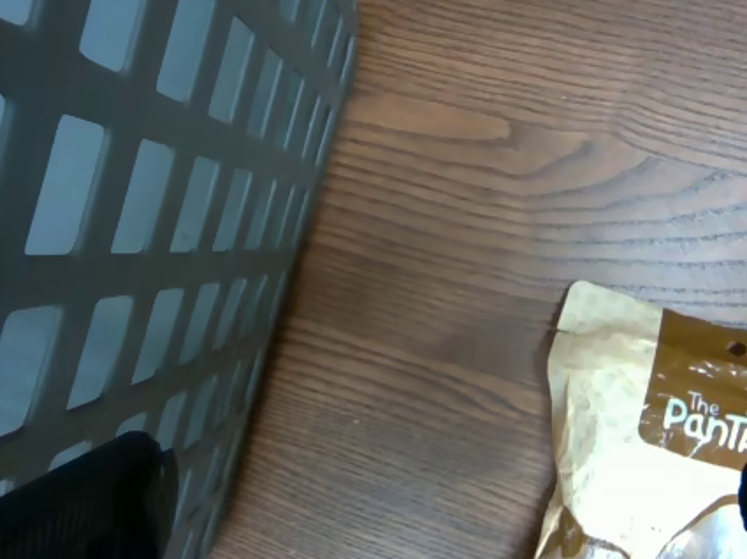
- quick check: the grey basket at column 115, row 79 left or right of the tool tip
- The grey basket at column 115, row 79? left.
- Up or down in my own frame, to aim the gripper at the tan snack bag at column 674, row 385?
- Go down.
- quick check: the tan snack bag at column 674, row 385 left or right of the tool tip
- The tan snack bag at column 674, row 385? right.
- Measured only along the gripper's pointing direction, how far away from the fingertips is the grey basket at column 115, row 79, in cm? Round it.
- Still 5 cm.
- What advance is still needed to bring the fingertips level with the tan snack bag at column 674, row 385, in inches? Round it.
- I'd say 5 in.
